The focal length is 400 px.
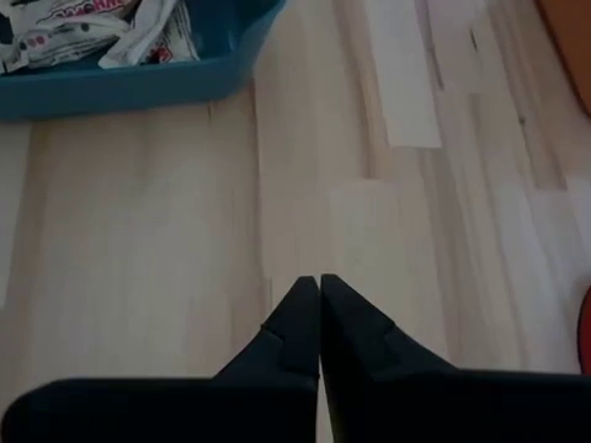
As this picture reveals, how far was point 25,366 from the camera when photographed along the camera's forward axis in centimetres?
19.2

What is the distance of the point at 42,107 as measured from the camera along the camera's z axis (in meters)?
0.216

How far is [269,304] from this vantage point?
0.231m

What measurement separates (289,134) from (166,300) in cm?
13.3

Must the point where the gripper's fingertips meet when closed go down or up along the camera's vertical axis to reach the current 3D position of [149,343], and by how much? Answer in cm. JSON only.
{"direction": "down", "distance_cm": 4.7}

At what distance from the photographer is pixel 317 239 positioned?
251 millimetres

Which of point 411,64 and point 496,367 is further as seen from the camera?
point 411,64

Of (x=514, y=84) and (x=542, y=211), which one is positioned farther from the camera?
(x=514, y=84)

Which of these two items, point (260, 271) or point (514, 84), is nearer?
point (260, 271)

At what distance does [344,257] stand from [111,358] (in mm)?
144

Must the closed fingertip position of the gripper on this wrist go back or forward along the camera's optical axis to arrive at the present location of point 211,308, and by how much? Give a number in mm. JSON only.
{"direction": "forward", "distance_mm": 113}

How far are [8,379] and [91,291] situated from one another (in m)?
0.057

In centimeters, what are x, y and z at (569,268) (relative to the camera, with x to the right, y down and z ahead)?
(18.9, 3.3, 28.7)

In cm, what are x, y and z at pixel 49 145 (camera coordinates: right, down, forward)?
(-14.8, -4.6, 23.0)

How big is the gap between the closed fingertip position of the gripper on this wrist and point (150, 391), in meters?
0.077

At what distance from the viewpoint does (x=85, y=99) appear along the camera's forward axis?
218 millimetres

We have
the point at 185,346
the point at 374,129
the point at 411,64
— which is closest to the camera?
the point at 185,346

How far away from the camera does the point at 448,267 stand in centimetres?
26.5

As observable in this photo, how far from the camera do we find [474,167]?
0.971 feet

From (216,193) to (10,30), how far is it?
163 millimetres

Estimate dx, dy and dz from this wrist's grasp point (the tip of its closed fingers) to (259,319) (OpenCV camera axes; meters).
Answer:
(-0.024, 0.037, 0.117)

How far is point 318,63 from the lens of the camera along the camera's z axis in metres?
0.295

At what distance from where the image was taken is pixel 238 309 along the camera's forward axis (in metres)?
0.226

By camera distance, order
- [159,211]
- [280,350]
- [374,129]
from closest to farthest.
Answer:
[280,350]
[159,211]
[374,129]

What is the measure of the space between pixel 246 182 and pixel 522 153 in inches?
8.33

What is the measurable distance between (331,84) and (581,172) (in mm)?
204

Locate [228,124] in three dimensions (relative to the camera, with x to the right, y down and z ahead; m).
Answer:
(-0.045, -0.064, 0.262)
